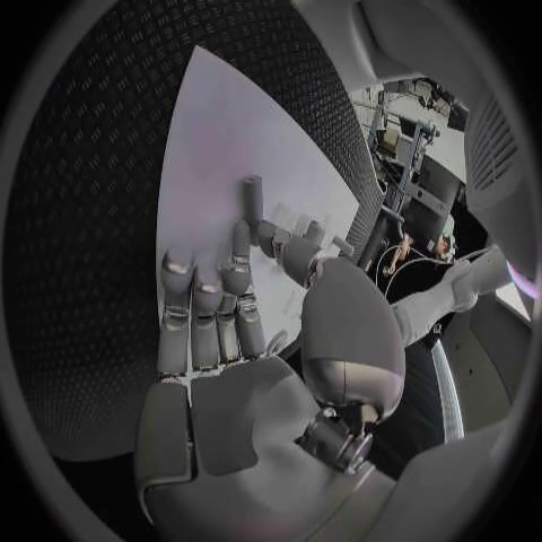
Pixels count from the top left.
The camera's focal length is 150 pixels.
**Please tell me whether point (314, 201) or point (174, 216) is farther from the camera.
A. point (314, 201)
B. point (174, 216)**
A.

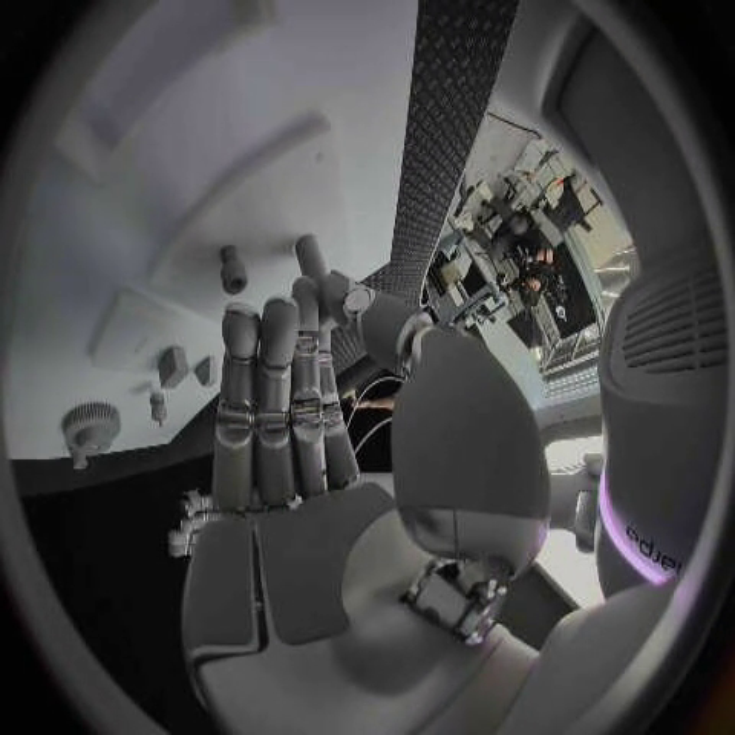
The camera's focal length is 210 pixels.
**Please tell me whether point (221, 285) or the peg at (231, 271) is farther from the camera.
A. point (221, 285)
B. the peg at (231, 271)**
A.

